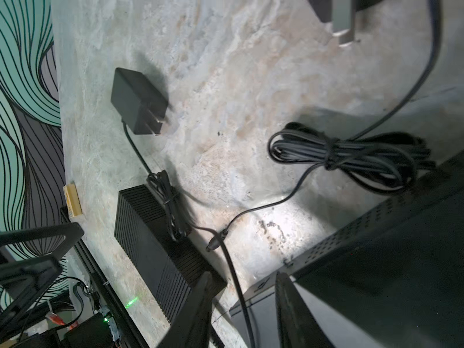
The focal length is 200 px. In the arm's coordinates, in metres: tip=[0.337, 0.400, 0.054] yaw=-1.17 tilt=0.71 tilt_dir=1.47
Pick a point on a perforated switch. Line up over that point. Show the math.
Perforated switch: pixel (408, 256)
Going straight down, the gripper lands at: (282, 243)
Offset right in the image ≈ 0.060 m
Offset up in the image ≈ 0.024 m, ignoring height (the point only appears below the landing spot because of the viewpoint)
Image right, in the arm's axes = (cos(yaw), sin(yaw)) = (cos(-1.17), sin(-1.17)) = (0.390, -0.921)
Image up, in the arm's axes = (-sin(yaw), cos(yaw)) = (0.921, 0.390)
Move = offset right · image right + offset up · image up = 0.060 · (0.390, -0.921) + 0.024 · (0.921, 0.390) = (0.046, -0.046) m
New position = tip + move = (0.337, 0.400) + (0.046, -0.046) = (0.383, 0.354) m
Distance to move = √(0.046² + (-0.046)²) = 0.065 m
Lined up already (within 0.02 m)? 0.065 ≥ 0.02, so no
